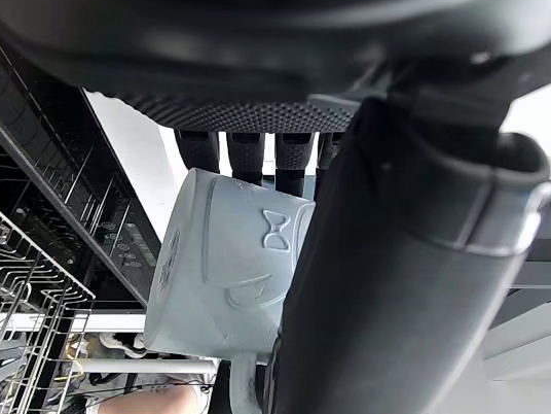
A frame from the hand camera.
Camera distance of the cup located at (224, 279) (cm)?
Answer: Roughly 9.8 cm
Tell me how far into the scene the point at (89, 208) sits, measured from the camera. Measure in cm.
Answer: Roughly 34.4 cm
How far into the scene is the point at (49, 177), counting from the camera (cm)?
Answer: Roughly 30.6 cm
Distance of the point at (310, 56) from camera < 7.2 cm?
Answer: Yes
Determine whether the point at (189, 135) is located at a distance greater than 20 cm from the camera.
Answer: No
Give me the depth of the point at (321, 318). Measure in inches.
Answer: Roughly 2.1 in
